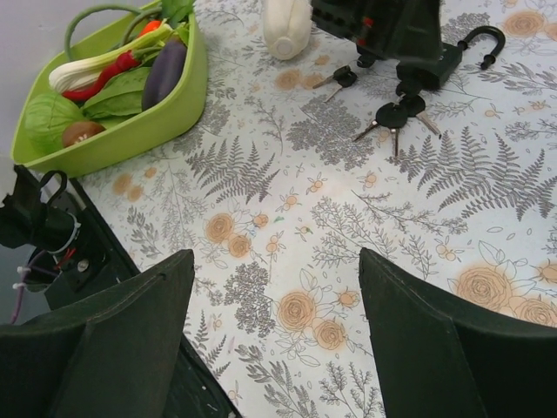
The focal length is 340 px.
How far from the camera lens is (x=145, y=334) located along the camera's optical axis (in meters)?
0.10

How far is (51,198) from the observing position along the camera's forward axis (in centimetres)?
52.6

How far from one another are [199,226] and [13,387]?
39.4 centimetres

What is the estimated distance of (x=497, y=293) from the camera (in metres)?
0.29

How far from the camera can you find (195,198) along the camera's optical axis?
18.32 inches

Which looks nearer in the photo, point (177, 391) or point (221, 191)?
point (177, 391)

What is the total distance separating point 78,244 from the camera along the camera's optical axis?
50.5 cm

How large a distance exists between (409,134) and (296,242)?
176mm

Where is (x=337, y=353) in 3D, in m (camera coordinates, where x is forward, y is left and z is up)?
(0.317, -0.054, -0.131)

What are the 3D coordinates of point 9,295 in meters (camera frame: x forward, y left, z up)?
(0.536, 0.428, -0.131)

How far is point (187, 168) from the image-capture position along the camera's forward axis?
1.630 feet

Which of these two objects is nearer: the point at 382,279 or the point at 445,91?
the point at 382,279

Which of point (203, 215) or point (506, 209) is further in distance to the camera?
point (203, 215)

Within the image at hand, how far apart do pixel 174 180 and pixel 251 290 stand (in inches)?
8.47

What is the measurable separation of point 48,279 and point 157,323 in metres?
0.52

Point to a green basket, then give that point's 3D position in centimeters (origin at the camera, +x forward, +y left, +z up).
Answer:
[130, 131], at (47.7, 20.9, 11.5)

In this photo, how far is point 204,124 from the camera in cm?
52.4

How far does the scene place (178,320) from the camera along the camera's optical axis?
128mm
